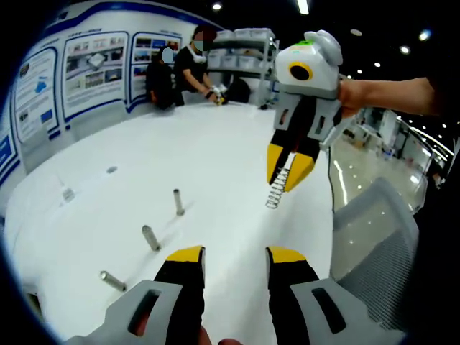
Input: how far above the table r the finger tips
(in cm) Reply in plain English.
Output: To bring its tips level with the table, the hand must descend 11.6 cm.
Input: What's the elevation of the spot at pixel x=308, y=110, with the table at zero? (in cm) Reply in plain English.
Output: Relative to the table, the height of the spot at pixel x=308, y=110 is 21.4 cm.
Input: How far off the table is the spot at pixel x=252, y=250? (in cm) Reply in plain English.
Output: The spot at pixel x=252, y=250 is 0.0 cm above the table.
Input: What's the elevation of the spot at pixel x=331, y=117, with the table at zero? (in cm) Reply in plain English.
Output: Measured up from the table, the spot at pixel x=331, y=117 is at 21.7 cm.
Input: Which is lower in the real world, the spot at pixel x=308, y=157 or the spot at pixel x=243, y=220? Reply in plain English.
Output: The one that's lower is the spot at pixel x=243, y=220.
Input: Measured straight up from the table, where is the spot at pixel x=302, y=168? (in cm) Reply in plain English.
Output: Relative to the table, the height of the spot at pixel x=302, y=168 is 15.8 cm.
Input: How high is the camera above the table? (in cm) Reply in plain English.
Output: The camera is 22.9 cm above the table.
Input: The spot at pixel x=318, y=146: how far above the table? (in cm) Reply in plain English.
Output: The spot at pixel x=318, y=146 is 18.1 cm above the table.
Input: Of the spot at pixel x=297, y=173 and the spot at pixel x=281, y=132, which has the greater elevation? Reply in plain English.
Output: Of the spot at pixel x=297, y=173 and the spot at pixel x=281, y=132, the spot at pixel x=281, y=132 is higher.
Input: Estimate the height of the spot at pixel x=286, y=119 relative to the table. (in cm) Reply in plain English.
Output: Measured up from the table, the spot at pixel x=286, y=119 is at 19.5 cm.
